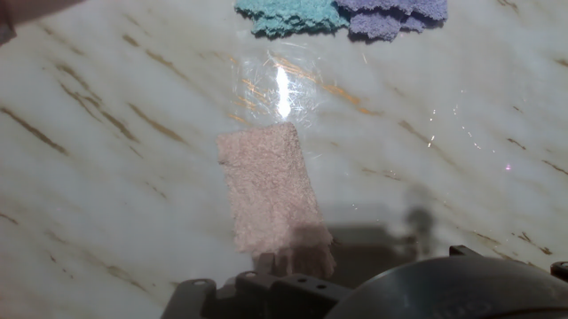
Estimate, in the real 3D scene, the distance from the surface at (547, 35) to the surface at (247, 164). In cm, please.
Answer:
About 34.1 centimetres apart.
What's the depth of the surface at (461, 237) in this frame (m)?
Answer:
Depth: 0.428 metres.
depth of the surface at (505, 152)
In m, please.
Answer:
I'd say 0.427 metres.
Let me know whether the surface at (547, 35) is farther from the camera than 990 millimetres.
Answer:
no
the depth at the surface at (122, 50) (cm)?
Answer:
Around 42.4 centimetres.
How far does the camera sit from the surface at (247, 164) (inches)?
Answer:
That's 15.2 inches.
